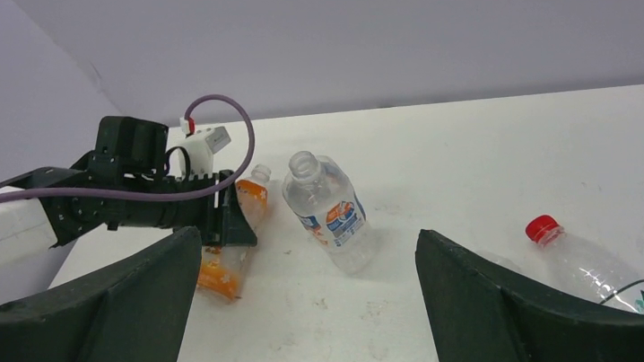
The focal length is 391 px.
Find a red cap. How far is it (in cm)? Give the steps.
Position in the image: (543, 228)
Edges: (529, 236), (552, 218)
Size in pixels = sqrt((552 - 529)^2 + (236 - 218)^2) = 29 px
True size ≈ 3.0 cm
Distance from the camera = focal length * true size / size in pixels = 391 * 3.0 / 29 = 40.4 cm
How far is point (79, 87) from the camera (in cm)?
75.9
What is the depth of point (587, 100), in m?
0.539
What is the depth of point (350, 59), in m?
0.612
